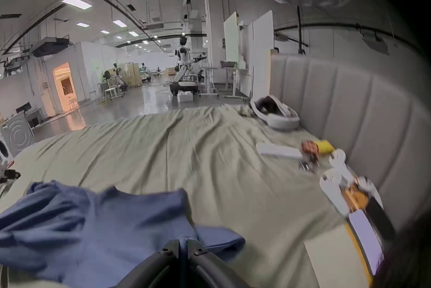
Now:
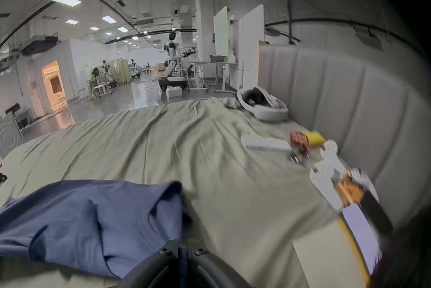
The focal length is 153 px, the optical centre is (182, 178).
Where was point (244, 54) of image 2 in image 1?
[254, 61]
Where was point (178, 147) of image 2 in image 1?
[198, 153]
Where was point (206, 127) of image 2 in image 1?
[223, 134]
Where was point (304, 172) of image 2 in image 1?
[314, 179]
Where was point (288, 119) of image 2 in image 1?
[299, 127]
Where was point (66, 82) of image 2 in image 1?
[77, 84]
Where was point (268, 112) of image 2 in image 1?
[281, 121]
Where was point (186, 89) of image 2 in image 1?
[197, 93]
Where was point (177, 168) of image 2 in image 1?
[198, 172]
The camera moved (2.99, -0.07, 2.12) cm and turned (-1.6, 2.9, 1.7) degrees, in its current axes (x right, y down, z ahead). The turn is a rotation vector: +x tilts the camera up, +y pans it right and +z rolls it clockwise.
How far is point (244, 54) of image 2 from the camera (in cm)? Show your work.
Same point in image 1: (254, 61)
Lens distortion: too large to triangulate
Estimated depth ~ 217.6 cm
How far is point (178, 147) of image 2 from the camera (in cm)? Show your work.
Same point in image 1: (198, 153)
Lens distortion: small
Corrected for the turn = (198, 153) rotated by (1.6, -2.9, -1.7) degrees = (189, 148)
Shift in x = 189 - 178 = 11 px
Pixels from centre = 189 - 182 = 7 px
Depth = (focal length * move right - pixels from centre * move ahead) / shift = (153 * 2.99 - 7 * 2.12) / 11 = (457.47 - 14.84) / 11 = 442.63 / 11 = 40.2 cm
